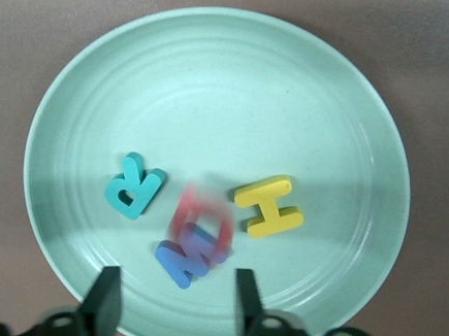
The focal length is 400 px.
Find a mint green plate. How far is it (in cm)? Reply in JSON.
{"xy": [210, 74], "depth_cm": 20.3}
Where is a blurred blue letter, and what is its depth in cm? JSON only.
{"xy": [190, 260], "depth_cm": 23.8}
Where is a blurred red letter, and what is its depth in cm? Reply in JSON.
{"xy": [204, 217], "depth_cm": 23.4}
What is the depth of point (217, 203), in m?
0.23
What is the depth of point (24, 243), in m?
0.26
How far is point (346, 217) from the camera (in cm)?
21.5
